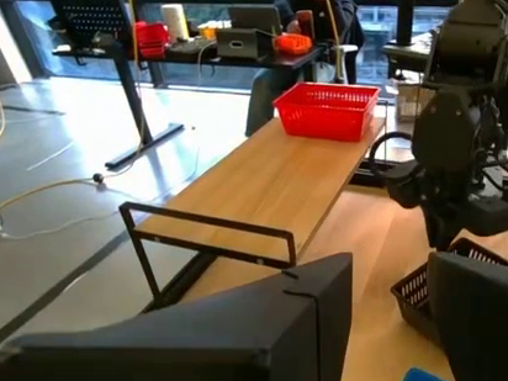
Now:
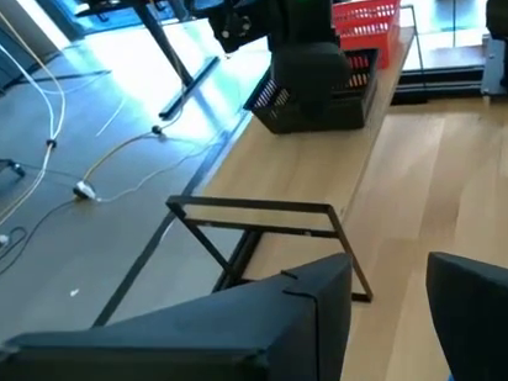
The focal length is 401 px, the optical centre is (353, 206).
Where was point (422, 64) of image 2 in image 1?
[384, 156]
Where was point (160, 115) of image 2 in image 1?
[107, 165]
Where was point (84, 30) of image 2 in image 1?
[52, 71]
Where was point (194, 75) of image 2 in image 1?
[154, 136]
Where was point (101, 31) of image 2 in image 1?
[70, 77]
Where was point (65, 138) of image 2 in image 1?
out of view
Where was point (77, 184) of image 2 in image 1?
out of view
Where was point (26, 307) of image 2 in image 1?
out of view
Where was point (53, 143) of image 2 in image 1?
out of view
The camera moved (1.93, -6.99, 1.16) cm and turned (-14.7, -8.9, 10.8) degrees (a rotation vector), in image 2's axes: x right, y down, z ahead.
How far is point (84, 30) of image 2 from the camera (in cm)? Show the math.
Same point in image 1: (52, 71)
Lens distortion: small
With the camera's turn undone = (52, 71) rotated by (14.7, 8.9, -10.8) degrees = (87, 22)
Shift in y = 22 - 30 = -8 px, too small to triangulate
Depth ≈ 446.7 cm
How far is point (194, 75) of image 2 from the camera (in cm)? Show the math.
Same point in image 1: (154, 136)
Lens distortion: small
With the camera's turn undone = (154, 136) rotated by (14.7, 8.9, -10.8) degrees = (197, 66)
Shift in y = 66 - 75 = -9 px, too small to triangulate
Depth ≈ 335.6 cm
